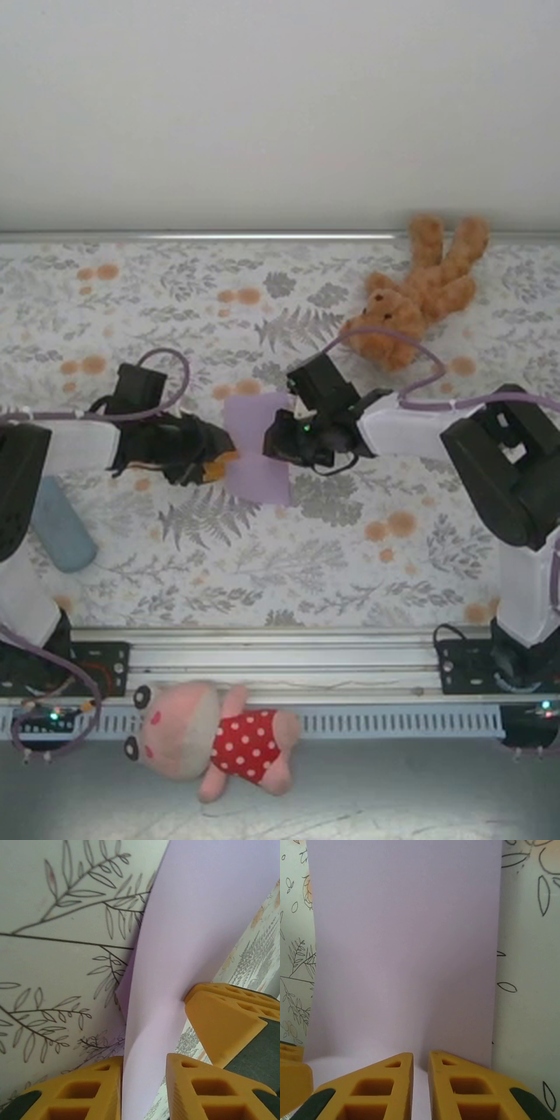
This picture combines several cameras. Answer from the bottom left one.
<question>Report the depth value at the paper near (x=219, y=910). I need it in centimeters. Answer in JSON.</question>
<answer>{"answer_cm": 11.4}</answer>
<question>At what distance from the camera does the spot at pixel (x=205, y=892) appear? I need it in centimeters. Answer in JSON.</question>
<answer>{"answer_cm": 9.4}</answer>
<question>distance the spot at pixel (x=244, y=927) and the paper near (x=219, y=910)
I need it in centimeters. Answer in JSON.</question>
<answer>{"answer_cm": 5.8}</answer>
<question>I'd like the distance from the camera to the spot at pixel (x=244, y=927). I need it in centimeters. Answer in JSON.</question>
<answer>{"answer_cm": 16.2}</answer>
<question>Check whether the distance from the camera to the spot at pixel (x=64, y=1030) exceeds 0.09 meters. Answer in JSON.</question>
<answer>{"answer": false}</answer>
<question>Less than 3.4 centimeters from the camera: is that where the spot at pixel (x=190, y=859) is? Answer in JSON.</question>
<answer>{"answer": false}</answer>
